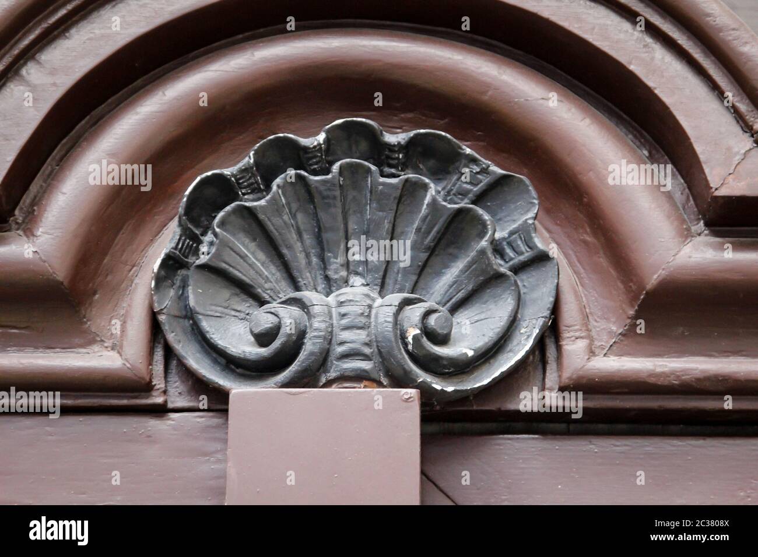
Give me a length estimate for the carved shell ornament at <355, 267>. 10.0 inches
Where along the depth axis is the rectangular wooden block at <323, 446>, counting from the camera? 28.9 inches
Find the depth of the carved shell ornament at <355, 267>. 31.9 inches
